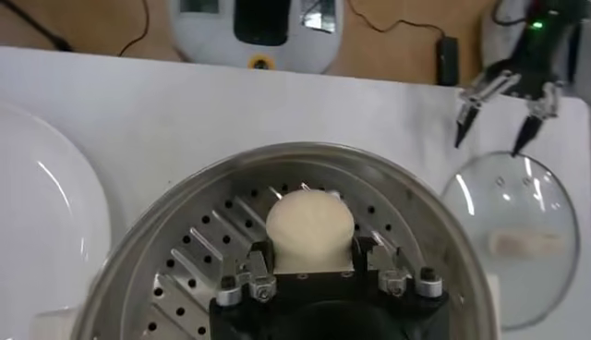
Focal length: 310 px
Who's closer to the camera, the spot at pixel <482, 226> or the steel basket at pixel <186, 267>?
It looks like the steel basket at pixel <186, 267> is nearer.

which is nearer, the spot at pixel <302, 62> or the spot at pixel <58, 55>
The spot at pixel <58, 55>, it seems.

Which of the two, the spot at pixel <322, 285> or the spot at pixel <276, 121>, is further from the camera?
The spot at pixel <276, 121>, I'd say.

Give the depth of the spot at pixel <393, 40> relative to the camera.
The spot at pixel <393, 40> sits about 133.7 cm away.

